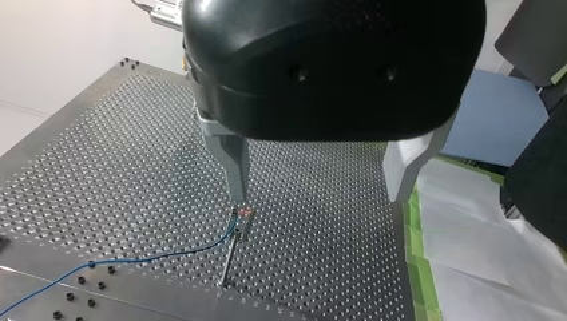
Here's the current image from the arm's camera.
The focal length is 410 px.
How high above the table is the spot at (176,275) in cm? about 0.0 centimeters
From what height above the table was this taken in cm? about 55.3 centimeters
